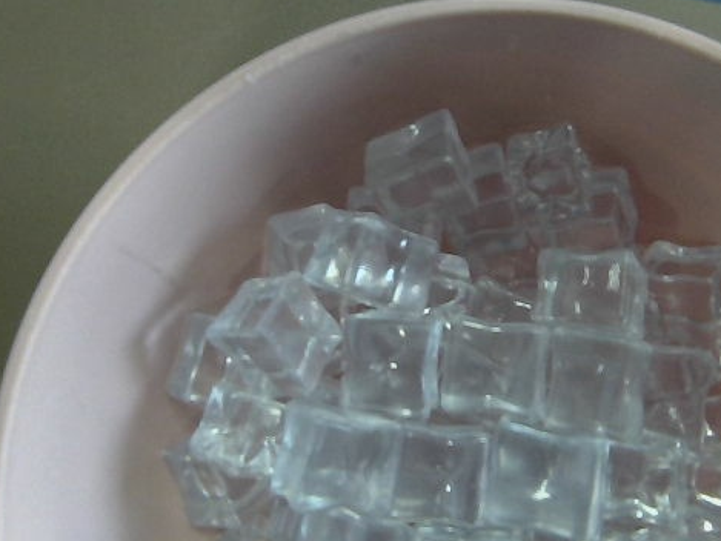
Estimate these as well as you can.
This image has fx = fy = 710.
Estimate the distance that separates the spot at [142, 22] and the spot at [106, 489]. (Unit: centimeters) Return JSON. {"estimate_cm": 15.2}
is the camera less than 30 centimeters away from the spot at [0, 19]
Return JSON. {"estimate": true}
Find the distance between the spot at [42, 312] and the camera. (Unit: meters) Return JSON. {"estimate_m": 0.141}
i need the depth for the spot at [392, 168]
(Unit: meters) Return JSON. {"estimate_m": 0.185}
